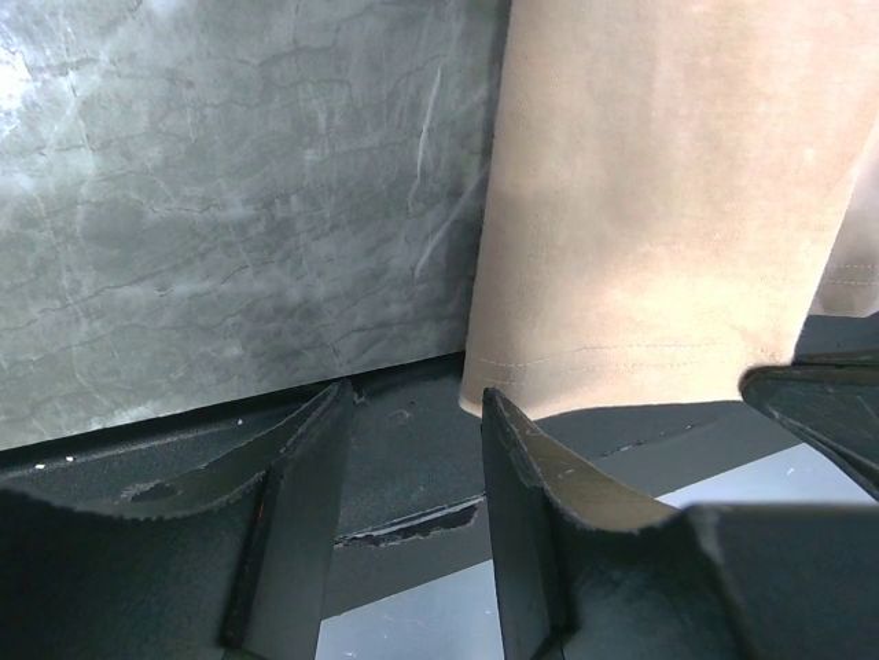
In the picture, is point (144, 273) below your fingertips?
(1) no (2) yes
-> 1
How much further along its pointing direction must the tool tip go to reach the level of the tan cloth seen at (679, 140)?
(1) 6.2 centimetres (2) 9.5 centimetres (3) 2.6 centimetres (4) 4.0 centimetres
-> 4
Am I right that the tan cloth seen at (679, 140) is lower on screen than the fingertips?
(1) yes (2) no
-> 2
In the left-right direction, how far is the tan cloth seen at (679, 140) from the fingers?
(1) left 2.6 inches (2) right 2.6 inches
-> 2
